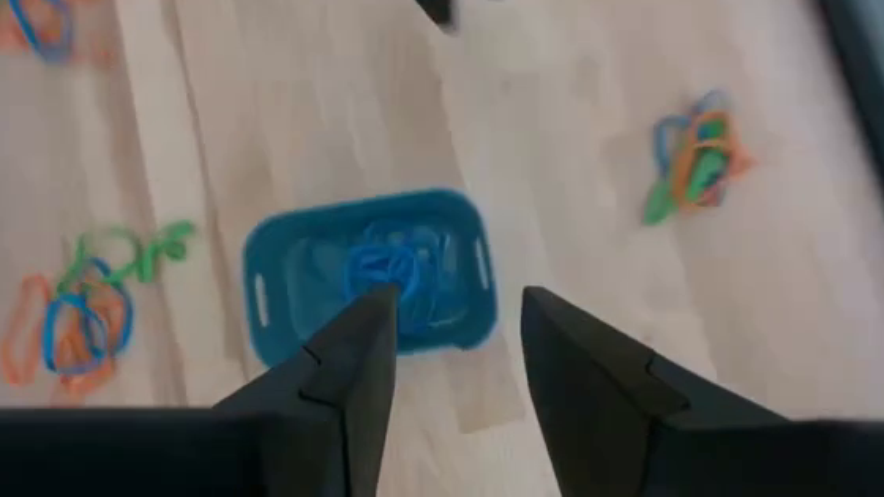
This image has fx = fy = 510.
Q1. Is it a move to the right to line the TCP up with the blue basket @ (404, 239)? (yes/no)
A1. No

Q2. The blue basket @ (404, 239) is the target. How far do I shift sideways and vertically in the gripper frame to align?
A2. 0.018 m to the left; 0.089 m down

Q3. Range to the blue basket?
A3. 0.368 m

